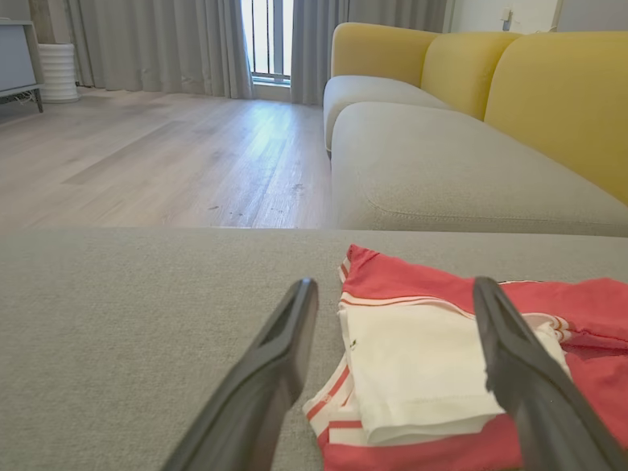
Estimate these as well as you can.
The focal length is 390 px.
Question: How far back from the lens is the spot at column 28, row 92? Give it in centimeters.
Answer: The depth is 273.9 cm.

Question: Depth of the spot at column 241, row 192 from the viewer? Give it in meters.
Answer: Around 1.598 m.

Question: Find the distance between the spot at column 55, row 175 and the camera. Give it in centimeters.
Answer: Looks like 167.6 cm.

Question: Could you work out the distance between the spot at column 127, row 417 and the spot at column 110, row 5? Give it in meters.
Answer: I'd say 3.917 m.

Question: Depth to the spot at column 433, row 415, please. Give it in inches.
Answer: It's 7.0 in away.

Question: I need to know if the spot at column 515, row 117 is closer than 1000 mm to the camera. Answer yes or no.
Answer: No.

